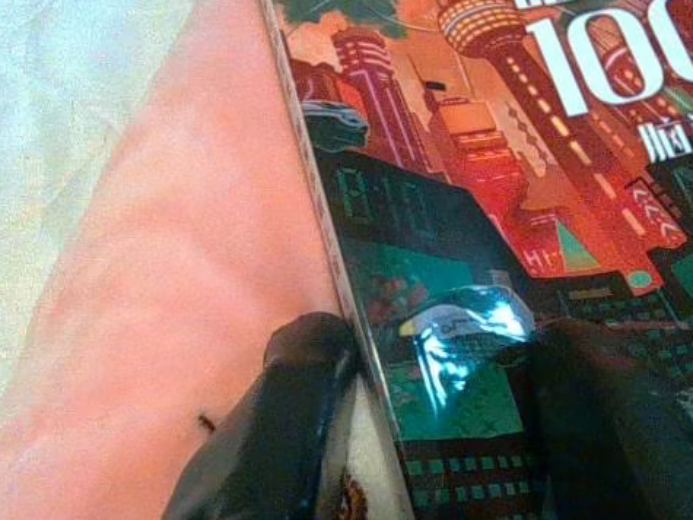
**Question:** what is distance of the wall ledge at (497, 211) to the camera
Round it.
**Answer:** I don't see the wall ledge anywhere in the frame.

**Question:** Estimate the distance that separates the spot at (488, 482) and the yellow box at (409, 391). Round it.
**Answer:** I don't see any yellow box in this image.

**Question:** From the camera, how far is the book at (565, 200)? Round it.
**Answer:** The photo places the book at (565, 200) at a depth of 11 centimeters.

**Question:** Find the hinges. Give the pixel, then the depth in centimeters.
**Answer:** I can't find the hinges in this picture.

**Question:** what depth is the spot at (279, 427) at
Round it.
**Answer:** The camera is separated from the spot at (279, 427) by 7 centimeters.

